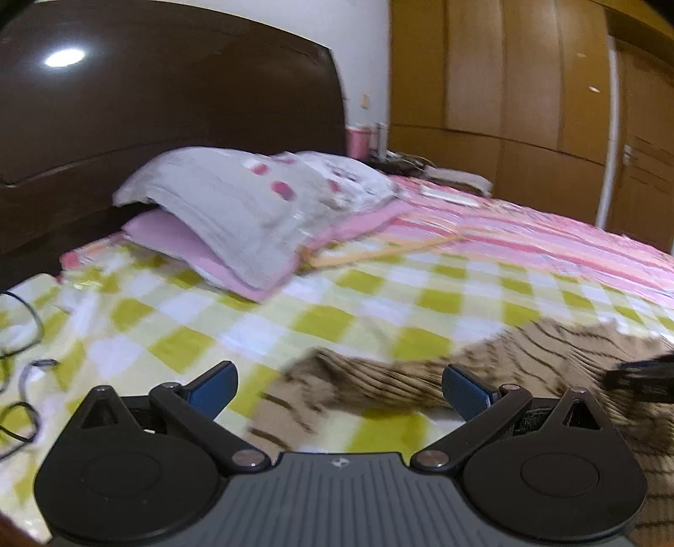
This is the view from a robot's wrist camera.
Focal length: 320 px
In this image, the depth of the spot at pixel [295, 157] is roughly 65.5 cm.
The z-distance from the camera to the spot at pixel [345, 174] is 70.7 cm.
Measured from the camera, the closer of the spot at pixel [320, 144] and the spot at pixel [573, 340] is the spot at pixel [573, 340].
